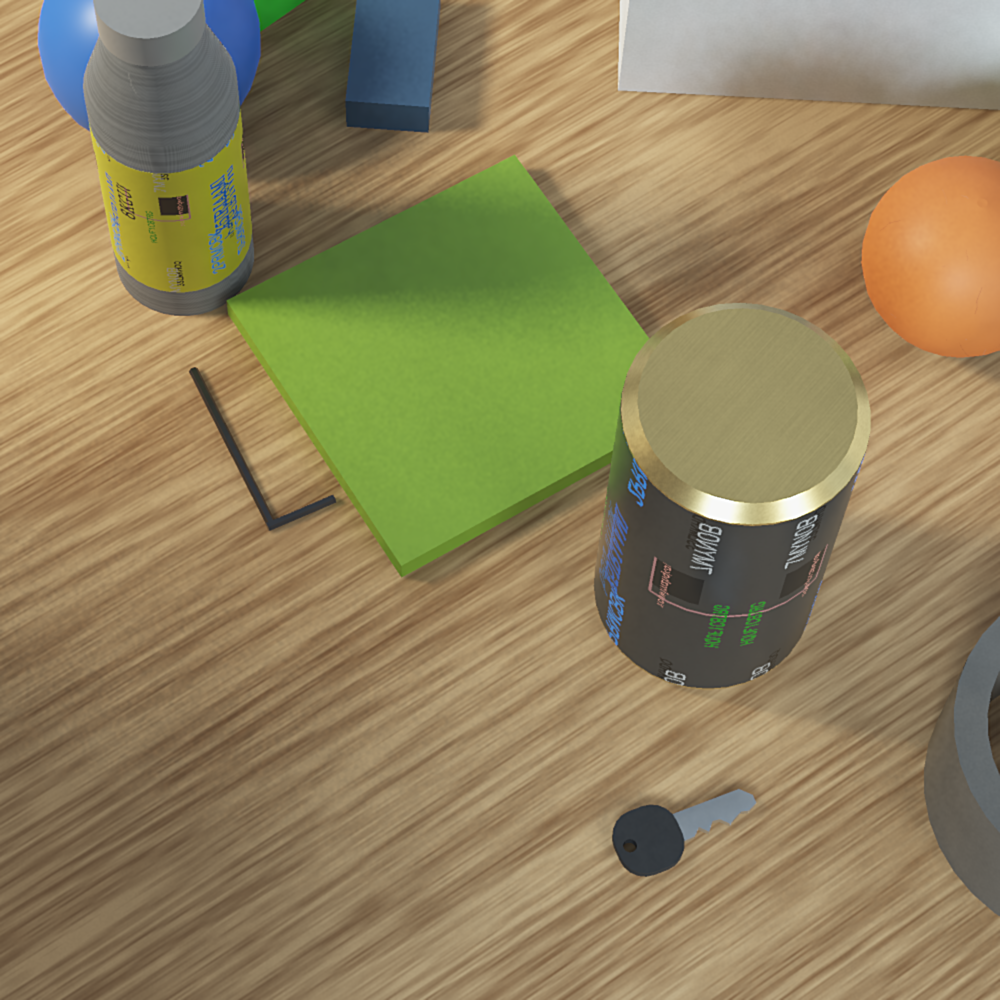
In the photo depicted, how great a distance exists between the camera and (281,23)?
35.26 inches

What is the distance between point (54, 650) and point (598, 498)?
17.1cm

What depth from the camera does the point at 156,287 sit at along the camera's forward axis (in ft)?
2.726

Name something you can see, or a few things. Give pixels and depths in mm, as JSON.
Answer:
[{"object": "key", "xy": [671, 830], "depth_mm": 771}, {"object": "ball", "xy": [939, 257], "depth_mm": 799}]

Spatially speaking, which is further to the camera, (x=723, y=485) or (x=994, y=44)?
(x=994, y=44)

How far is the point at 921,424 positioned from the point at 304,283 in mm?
199

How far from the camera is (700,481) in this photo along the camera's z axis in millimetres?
688

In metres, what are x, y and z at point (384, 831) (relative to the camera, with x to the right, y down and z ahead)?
(-0.033, 0.096, 0.772)

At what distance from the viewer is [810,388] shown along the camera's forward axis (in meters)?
0.701

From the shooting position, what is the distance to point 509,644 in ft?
2.622

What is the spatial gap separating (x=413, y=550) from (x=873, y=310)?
0.172m

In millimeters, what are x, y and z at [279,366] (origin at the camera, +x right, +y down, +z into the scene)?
(-69, -41, 828)

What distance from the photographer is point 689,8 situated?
33.28 inches

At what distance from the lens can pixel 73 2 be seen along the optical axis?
2.692 ft

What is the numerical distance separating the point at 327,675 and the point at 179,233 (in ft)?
0.459

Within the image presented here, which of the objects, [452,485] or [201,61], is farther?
[452,485]

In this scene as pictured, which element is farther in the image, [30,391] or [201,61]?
[30,391]

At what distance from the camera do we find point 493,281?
2.770ft
